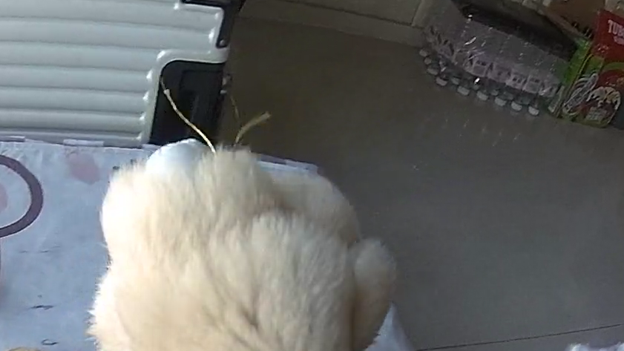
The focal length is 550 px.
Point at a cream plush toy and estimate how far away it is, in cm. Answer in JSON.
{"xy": [242, 287], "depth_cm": 11.0}
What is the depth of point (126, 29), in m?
0.486
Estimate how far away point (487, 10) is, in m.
1.223
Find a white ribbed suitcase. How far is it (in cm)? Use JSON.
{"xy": [53, 30], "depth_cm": 46.9}
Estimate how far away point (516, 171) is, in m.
1.129
